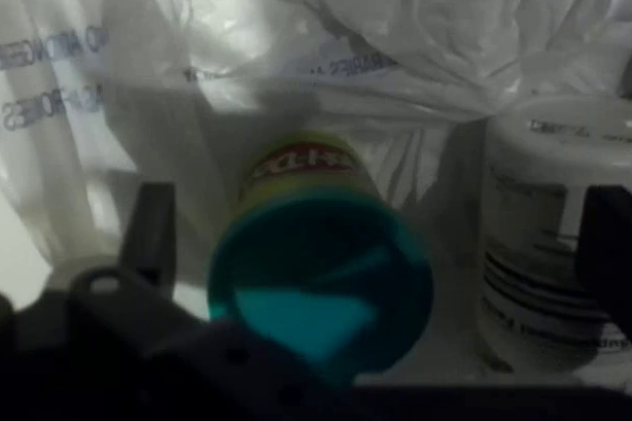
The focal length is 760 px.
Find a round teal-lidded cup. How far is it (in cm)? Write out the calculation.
Position in the image: (319, 275)
Edges: (238, 209), (429, 310)
Size in pixels = √((429 − 238)² + (310 − 209)²) = 216 px
True size ≈ 5.1 cm
Depth = focal length × true size / size in pixels = 760 × 5.1 / 216 = 17.9 cm
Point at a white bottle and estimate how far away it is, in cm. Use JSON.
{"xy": [570, 144], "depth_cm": 17.6}
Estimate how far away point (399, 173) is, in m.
0.211
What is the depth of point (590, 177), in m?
0.170
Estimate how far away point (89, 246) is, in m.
0.167
